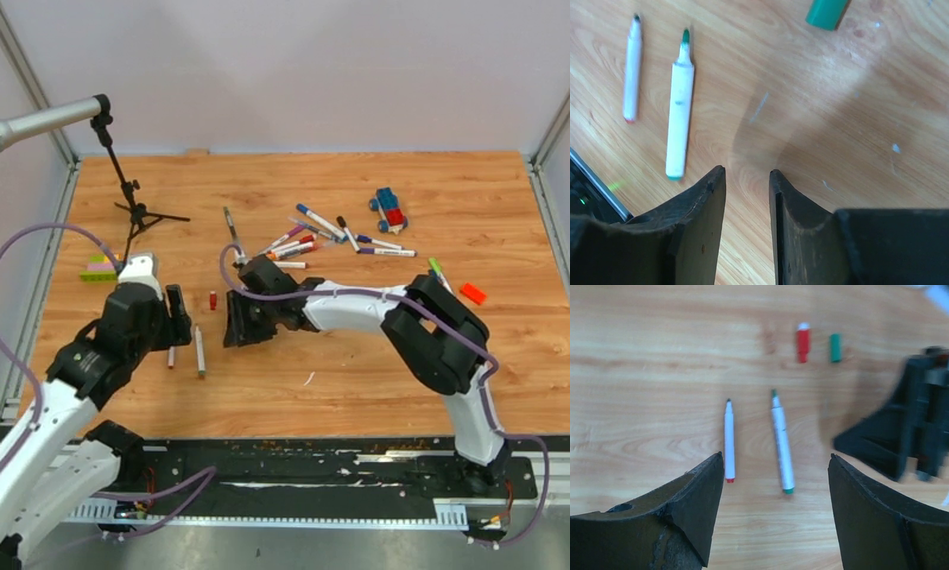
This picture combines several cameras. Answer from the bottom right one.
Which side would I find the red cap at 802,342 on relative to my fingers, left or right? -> Right
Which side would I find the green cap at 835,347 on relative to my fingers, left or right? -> Right
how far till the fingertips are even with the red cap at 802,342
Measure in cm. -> Roughly 16.2 centimeters
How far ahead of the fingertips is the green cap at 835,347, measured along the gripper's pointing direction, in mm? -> Roughly 167 millimeters
